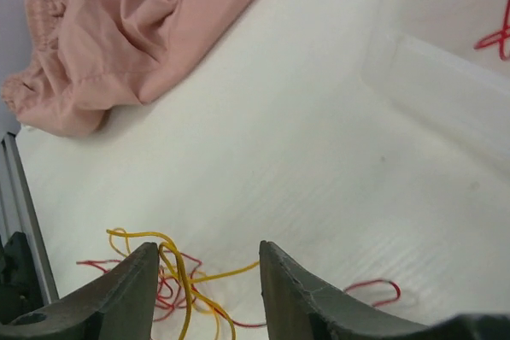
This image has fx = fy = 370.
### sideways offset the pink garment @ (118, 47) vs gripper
I'd say 0.082 meters left.

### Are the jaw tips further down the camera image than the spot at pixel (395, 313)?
No.

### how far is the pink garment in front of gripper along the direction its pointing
Roughly 0.237 meters ahead of the tips.

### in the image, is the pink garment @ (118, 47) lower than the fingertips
No.

